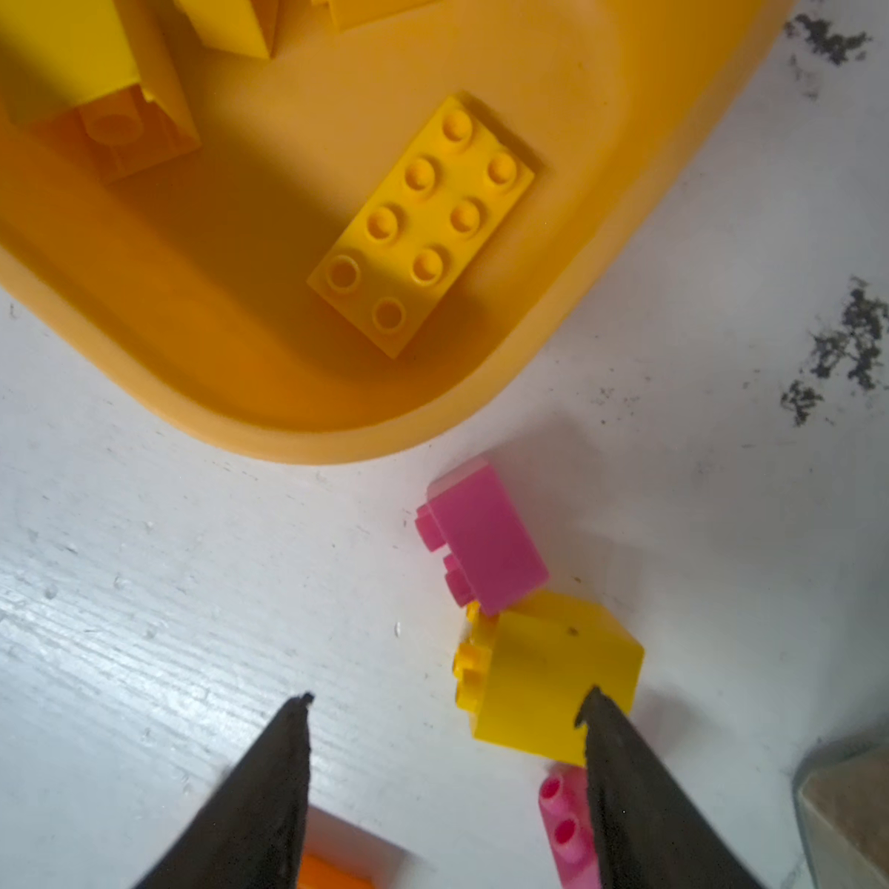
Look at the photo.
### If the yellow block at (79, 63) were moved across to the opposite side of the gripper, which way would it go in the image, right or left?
Right.

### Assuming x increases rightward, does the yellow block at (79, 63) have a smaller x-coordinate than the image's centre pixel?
Yes.

